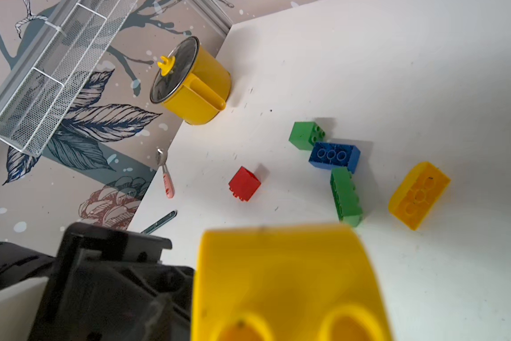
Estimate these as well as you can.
- I need to know whether the small red lego brick located at [245, 183] is less than 0.3m from the hand's fingertips.
[A] Yes [B] No
- [B]
- What distance is the blue brick located at [331, 156] from the robot's fingertips?
[A] 1.660m [B] 0.758m [C] 0.158m [D] 0.346m
- [D]
